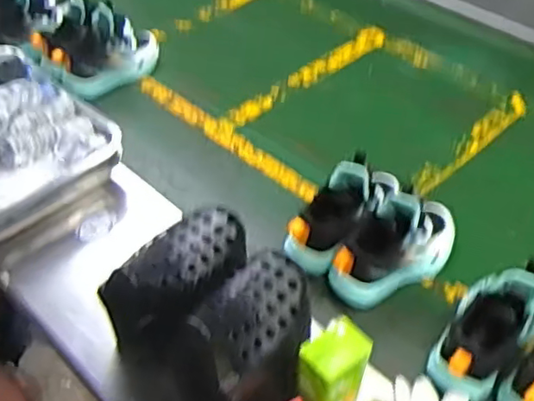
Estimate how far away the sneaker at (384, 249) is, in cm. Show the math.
Edges: (413, 194), (358, 309)
Physical size parallel to the image plane ≈ 15.8 cm
Size in the image = √((413 - 358)² + (309 - 194)²) = 127 px
Focal length ≈ 600 px
Distance from the camera = focal length × physical size / size in the image = 600 × 15.8 / 127 = 74.6 cm
